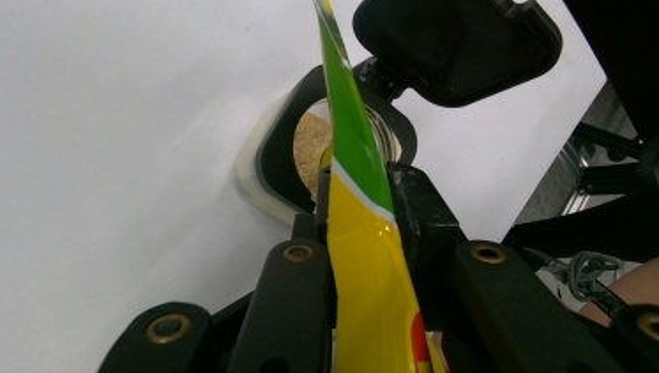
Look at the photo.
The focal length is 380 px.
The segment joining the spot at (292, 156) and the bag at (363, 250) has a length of 111 mm.
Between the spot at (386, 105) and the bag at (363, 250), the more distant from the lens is the spot at (386, 105).
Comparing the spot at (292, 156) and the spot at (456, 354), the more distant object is the spot at (292, 156).
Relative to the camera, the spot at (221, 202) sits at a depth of 248 mm.
